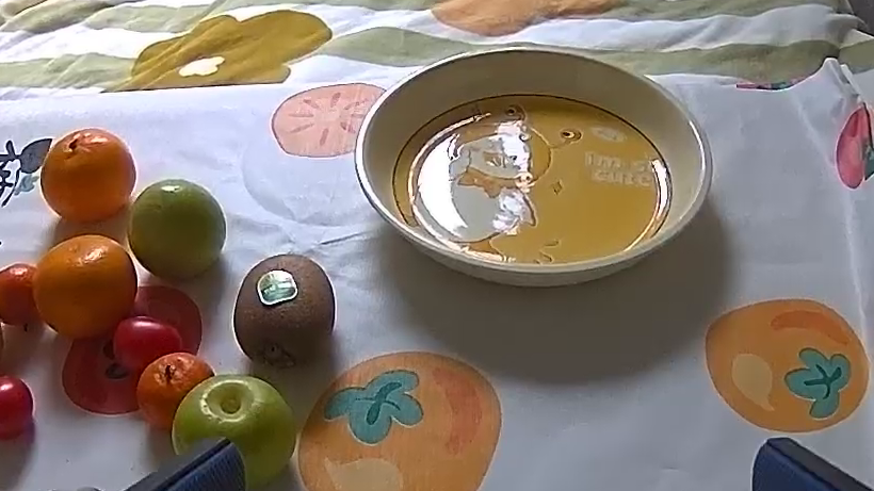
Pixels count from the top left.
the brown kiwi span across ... 5 centimeters
